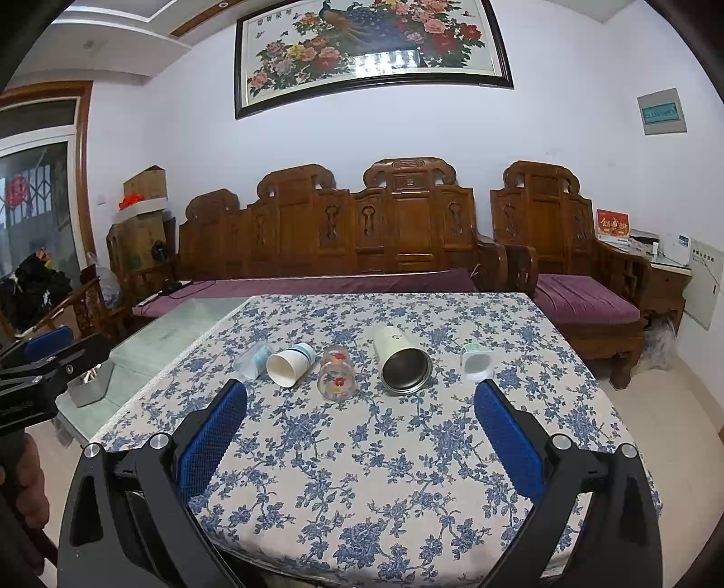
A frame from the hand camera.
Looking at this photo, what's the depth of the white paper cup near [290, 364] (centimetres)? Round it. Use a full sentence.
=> From where the picture was taken, the white paper cup near [290, 364] is about 49 cm away.
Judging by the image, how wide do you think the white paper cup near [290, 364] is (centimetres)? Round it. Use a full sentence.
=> Measured across, the white paper cup near [290, 364] comes to 6 cm.
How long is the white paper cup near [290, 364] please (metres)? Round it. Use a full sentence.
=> A ruler laid along the white paper cup near [290, 364] would read about 0.10 m.
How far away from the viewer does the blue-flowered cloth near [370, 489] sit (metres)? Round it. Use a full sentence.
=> Measured from the camera, the blue-flowered cloth near [370, 489] is 0.30 m away.
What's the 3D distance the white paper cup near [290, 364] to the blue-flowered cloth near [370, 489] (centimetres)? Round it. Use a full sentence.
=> Taking depth into account, the white paper cup near [290, 364] and the blue-flowered cloth near [370, 489] are 27 cm apart.
